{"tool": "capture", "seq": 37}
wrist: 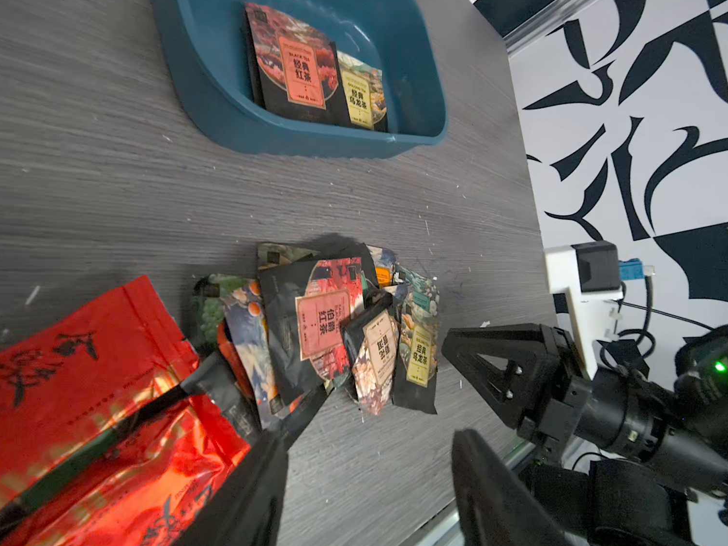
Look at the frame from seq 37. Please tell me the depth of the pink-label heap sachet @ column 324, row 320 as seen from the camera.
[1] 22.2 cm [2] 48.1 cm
[1]
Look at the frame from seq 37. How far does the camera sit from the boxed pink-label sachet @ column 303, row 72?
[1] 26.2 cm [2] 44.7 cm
[1]
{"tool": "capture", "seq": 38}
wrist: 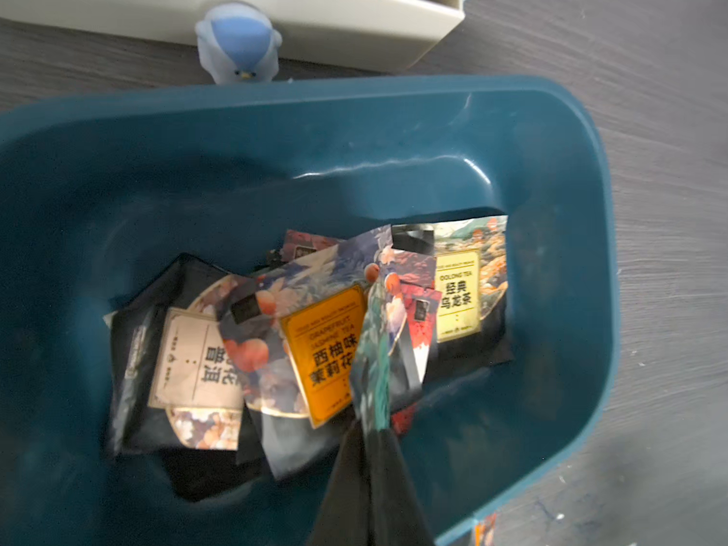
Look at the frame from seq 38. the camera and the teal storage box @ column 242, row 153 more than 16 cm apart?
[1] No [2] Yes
[1]
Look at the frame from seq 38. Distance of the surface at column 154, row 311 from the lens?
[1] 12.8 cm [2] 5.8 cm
[1]
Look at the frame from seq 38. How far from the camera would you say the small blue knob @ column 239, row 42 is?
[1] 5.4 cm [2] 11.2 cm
[2]
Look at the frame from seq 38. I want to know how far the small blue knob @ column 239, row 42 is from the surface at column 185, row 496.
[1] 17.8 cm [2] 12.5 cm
[1]
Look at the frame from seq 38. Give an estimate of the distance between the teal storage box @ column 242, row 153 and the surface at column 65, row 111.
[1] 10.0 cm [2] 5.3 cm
[2]
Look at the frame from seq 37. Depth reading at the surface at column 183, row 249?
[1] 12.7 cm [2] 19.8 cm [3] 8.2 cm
[2]
